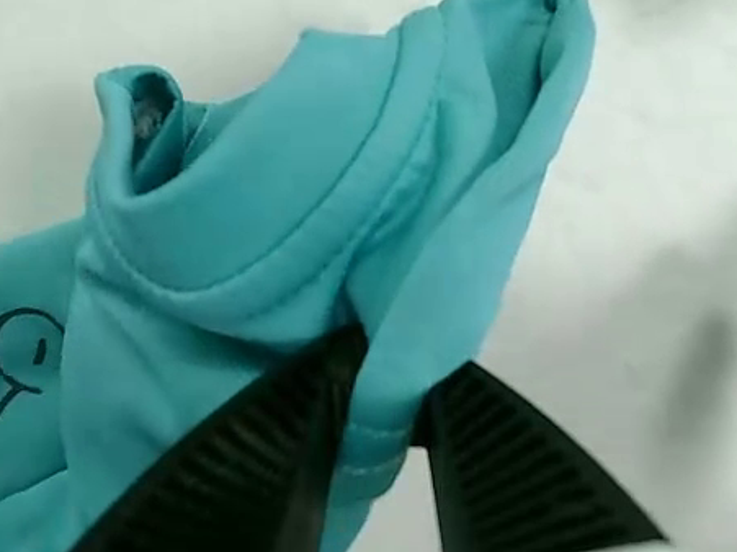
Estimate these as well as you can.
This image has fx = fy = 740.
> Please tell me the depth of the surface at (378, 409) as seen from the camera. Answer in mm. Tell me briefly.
Seen from the camera, the surface at (378, 409) lies at a depth of 120 millimetres.
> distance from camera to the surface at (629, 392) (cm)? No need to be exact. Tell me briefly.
The depth of the surface at (629, 392) is 23 centimetres.
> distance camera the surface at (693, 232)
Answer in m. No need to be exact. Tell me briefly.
Looking through the camera, the surface at (693, 232) is about 0.23 metres away.
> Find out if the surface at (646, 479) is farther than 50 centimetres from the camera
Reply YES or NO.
NO
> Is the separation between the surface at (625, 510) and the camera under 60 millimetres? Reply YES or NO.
NO
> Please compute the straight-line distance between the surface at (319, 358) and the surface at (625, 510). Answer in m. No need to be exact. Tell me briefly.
The distance separating the surface at (319, 358) and the surface at (625, 510) is roughly 0.05 metres.
